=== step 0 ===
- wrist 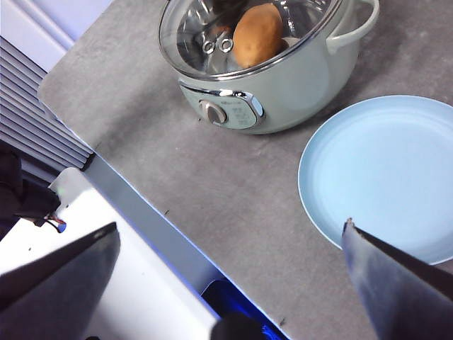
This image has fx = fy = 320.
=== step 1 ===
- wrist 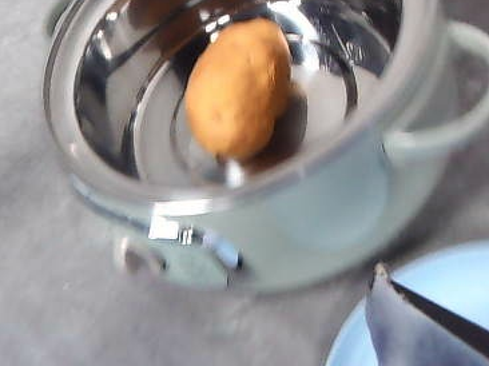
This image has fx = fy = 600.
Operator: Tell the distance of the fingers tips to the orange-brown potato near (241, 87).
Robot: Approx. 250 mm
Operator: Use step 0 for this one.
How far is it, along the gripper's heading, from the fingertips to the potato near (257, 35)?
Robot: Approx. 323 mm
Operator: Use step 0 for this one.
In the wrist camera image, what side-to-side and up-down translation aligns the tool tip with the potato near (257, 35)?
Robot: 33 mm to the right, 84 mm up
